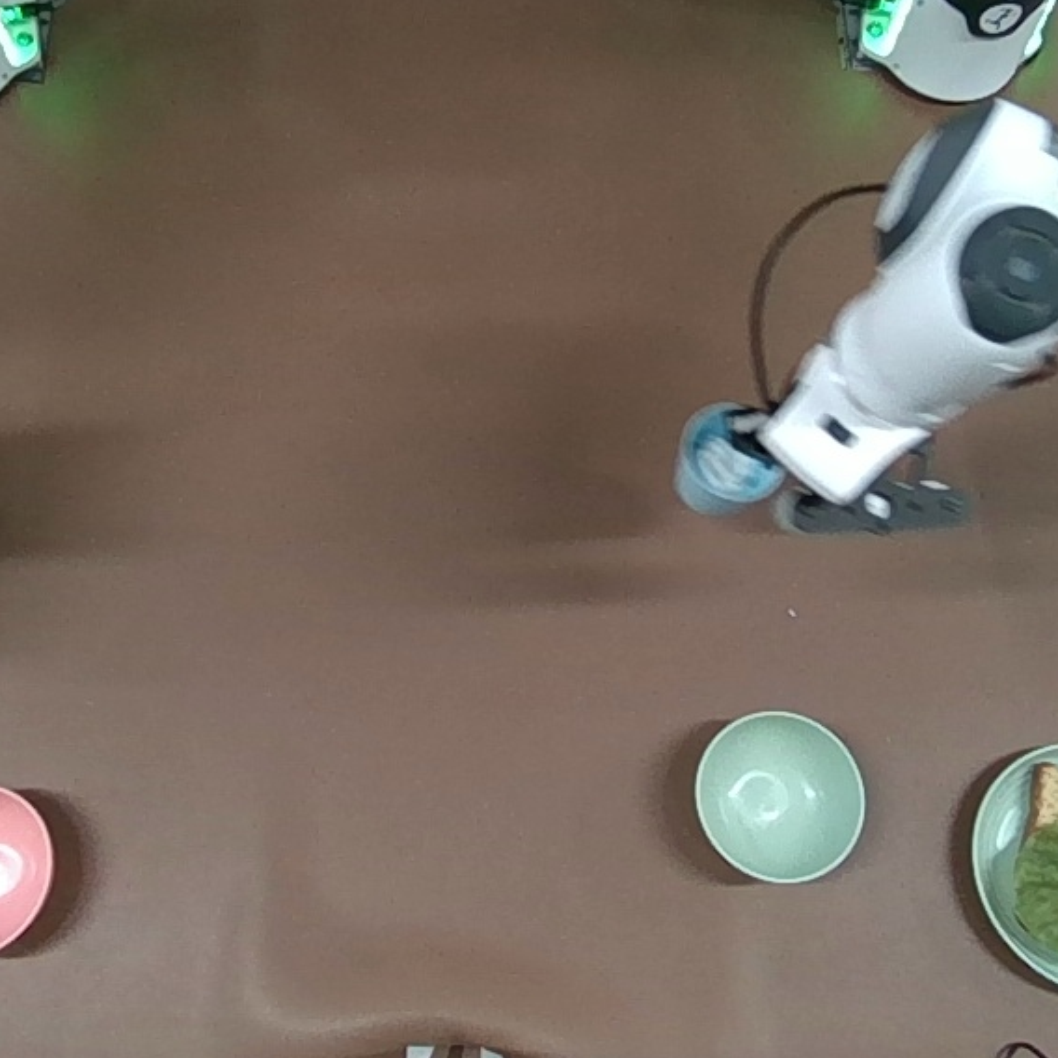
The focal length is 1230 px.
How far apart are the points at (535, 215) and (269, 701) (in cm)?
53.9
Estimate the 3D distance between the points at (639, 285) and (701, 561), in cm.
28.3
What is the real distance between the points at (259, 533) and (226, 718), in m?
0.17
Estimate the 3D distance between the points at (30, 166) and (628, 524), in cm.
70.4
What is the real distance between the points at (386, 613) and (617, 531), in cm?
21.9
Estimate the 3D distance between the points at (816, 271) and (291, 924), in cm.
77.1
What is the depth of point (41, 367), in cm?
118.2
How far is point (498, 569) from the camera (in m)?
1.08
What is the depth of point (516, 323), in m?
1.18
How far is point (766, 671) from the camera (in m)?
1.06
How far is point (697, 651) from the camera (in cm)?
106.8
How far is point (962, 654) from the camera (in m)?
1.06
